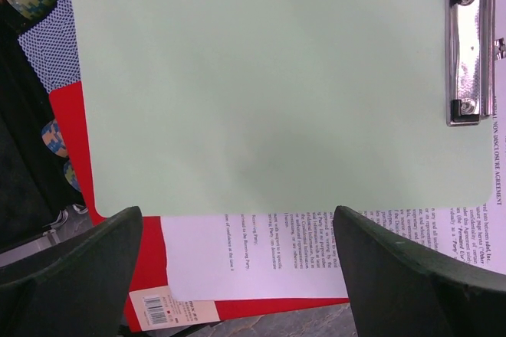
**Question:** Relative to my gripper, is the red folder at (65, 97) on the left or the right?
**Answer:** left

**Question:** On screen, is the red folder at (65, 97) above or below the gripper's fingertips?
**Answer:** above

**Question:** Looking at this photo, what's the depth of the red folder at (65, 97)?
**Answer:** 283 mm

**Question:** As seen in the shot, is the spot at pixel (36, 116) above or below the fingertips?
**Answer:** above

